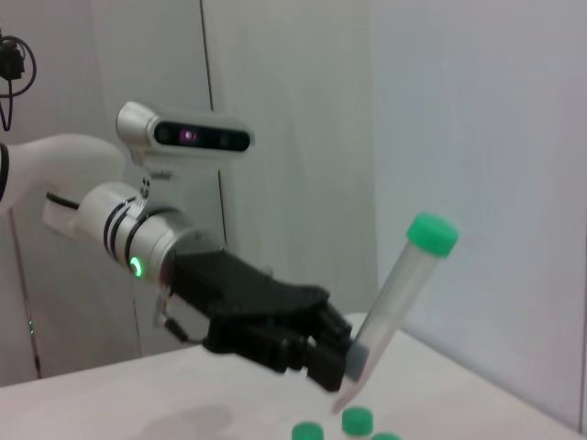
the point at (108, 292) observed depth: 1.61 m.
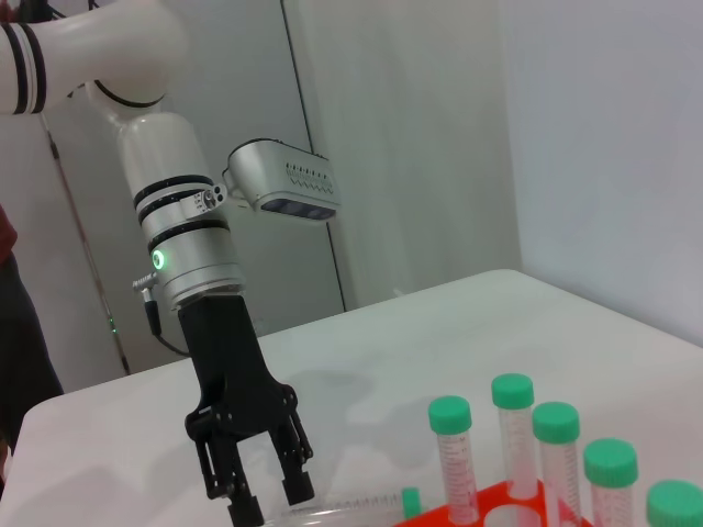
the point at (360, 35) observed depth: 1.28 m.
